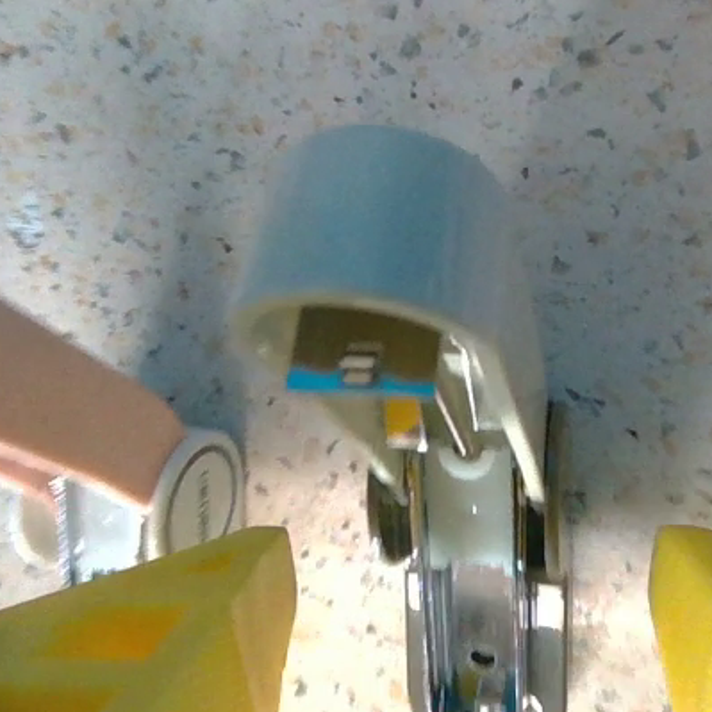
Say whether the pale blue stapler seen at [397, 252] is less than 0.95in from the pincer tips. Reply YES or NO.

NO

